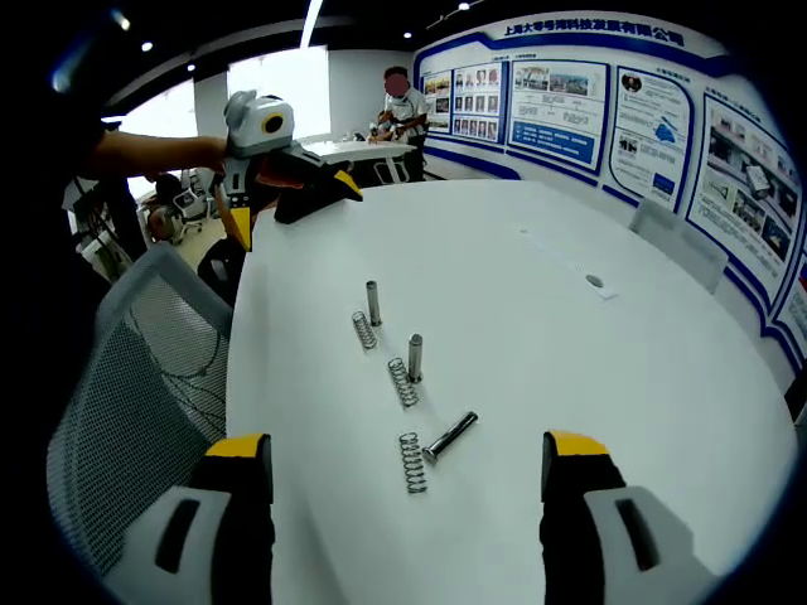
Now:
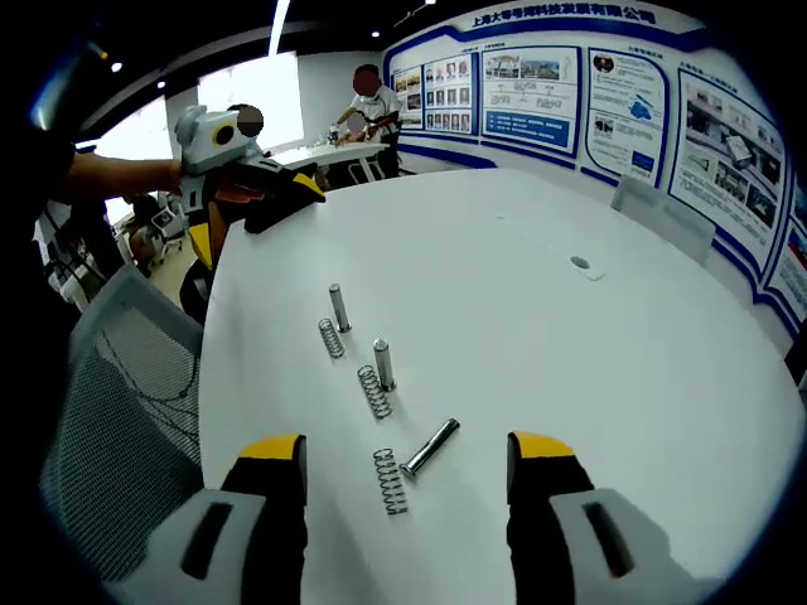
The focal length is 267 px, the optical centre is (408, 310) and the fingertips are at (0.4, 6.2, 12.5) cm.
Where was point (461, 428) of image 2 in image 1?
[478, 420]
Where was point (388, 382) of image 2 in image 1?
[416, 374]
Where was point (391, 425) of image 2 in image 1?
[417, 413]
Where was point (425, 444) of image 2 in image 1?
[446, 431]
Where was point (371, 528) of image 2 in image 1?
[393, 504]
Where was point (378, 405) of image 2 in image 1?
[406, 394]
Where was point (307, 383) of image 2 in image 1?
[338, 370]
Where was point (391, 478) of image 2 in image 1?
[414, 460]
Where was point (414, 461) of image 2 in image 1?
[435, 446]
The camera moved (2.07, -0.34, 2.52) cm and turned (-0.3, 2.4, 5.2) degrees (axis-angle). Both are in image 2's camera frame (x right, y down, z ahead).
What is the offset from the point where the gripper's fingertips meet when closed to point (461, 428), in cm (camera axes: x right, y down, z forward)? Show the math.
Same point in image 1: (478, 420)
Lens distortion: small
With the camera's turn undone = (478, 420) rotated by (0.3, -2.4, -5.2) degrees = (476, 411)
Disparity in y = 411 - 428 = -17 px
Pixels from centre = 411 - 310 = 101 px
Depth = (focal length · move down - pixels from centre · move ahead) / disparity = (267 · (-0.34) - 101 · 2.52) / (-17) = (-90.78 - 254.52) / (-17) = -345.3 / (-17) = 20.3 cm
Right of the camera ≈ 4.4 cm
Down from the camera ≈ 9.8 cm
From the fingertips = (right, down, depth) - fingertips = (4.4, 9.8, 20.3) - (0.4, 6.2, 12.5) = (4.0, 3.6, 7.8) cm
Would closing now pinch that exact spot? no
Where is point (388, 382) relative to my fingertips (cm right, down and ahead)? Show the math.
Same point in image 1: (416, 374)
Lens distortion: small
With the camera's turn undone = (416, 374) rotated by (0.3, -2.4, -5.2) degrees = (411, 372)
Disparity in x = 411 - 388 = 23 px
Pixels from centre = 411 - 408 = 3 px
Depth = (focal length · move right - pixels from centre · move ahead) / disparity = (267 · 2.07 - 3 · 2.52) / 23 = (552.69 - 7.56) / 23 = 545.13 / 23 = 23.7 cm
Right of the camera ≈ -1.8 cm
Down from the camera ≈ 6.6 cm
From the fingertips = (right, down, depth) - fingertips = (-1.8, 6.6, 23.7) - (0.4, 6.2, 12.5) = (-2.2, 0.4, 11.2) cm
Would closing now pinch that exact spot? no
